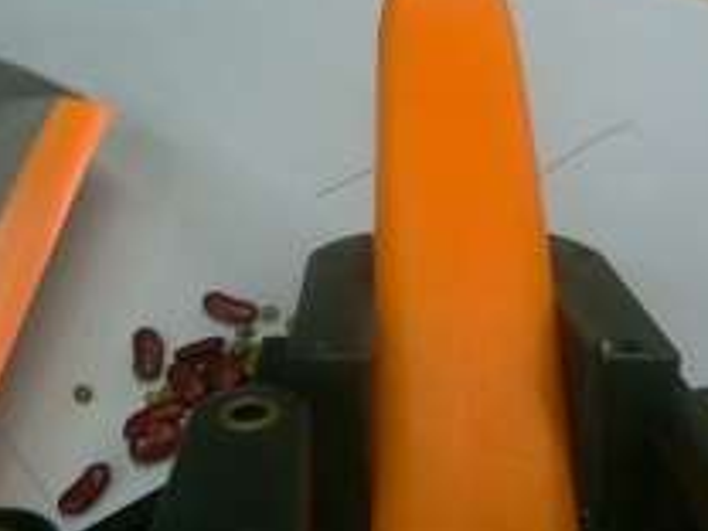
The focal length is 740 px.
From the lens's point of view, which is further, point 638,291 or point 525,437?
point 638,291

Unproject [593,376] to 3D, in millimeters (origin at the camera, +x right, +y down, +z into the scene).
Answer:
(25, 11, 75)

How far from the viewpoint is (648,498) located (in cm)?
7.6

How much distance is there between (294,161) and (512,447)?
19.3 cm

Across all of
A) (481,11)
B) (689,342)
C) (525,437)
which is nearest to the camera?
(525,437)

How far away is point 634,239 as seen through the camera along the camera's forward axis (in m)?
0.23

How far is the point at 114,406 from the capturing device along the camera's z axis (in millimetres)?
207

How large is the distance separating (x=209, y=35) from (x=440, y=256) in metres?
0.25

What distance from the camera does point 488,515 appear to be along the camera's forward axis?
0.07m

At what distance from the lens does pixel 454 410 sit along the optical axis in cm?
8.1

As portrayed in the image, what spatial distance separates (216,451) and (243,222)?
0.18 metres

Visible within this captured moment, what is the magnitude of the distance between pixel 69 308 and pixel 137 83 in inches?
4.18

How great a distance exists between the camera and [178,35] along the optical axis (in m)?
0.31

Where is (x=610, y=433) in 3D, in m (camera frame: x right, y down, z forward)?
(0.026, 0.017, 0.075)

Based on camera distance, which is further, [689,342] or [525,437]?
[689,342]

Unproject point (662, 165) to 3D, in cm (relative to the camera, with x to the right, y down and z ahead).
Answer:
(10.4, -3.4, 24.4)

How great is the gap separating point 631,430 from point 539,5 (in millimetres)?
266

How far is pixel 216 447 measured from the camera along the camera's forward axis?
2.63 inches

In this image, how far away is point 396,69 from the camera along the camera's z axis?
4.66 inches

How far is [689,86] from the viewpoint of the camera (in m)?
0.27

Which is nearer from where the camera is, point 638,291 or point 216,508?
point 216,508

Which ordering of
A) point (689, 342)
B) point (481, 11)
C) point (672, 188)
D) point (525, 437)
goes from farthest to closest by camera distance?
point (672, 188) → point (689, 342) → point (481, 11) → point (525, 437)
